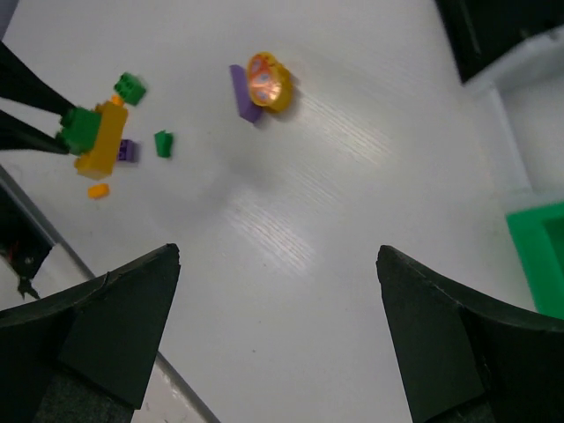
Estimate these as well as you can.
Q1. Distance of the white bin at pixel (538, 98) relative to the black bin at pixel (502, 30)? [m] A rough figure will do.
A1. 0.08

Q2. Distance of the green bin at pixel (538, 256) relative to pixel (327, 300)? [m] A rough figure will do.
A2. 0.20

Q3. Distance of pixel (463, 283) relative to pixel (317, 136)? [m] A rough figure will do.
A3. 0.21

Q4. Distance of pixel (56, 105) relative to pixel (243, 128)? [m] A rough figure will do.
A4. 0.20

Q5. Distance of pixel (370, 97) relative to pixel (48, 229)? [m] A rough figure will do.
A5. 0.54

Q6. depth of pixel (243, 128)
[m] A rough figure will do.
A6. 0.43

